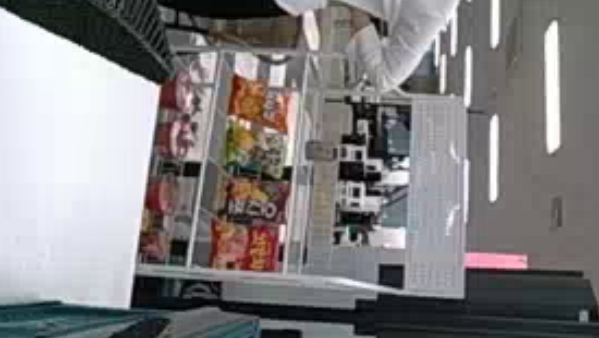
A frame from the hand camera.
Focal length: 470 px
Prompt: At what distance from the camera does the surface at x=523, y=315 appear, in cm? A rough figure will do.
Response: 137 cm

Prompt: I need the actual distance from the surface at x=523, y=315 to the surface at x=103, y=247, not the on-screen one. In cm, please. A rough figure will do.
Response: 123 cm

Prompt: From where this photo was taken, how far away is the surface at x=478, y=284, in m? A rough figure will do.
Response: 1.49 m

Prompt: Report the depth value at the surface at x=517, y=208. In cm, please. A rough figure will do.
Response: 497 cm

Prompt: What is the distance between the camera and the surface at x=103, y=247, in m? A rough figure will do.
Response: 0.70 m

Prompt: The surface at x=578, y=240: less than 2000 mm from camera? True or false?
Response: false

